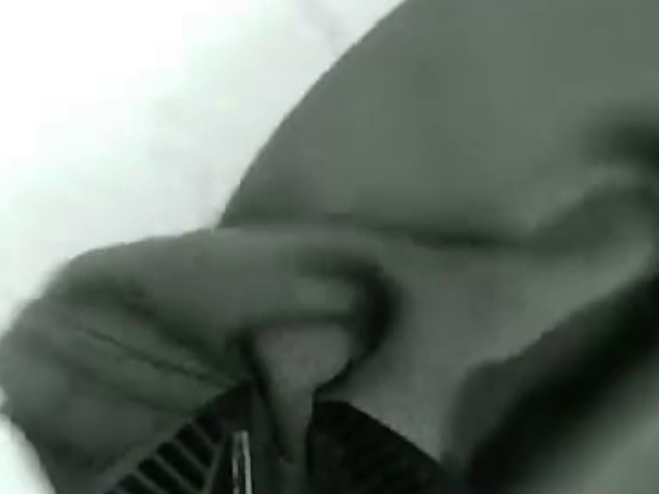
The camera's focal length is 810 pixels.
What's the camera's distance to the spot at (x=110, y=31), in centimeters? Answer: 15.4 centimeters.
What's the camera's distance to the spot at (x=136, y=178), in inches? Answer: 6.5 inches.
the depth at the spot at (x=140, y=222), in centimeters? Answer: 16.7 centimeters.
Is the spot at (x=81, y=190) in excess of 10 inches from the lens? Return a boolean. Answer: False
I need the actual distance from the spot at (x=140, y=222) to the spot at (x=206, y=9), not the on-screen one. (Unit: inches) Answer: 1.7 inches.
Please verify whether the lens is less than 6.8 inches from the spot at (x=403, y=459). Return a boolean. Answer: True
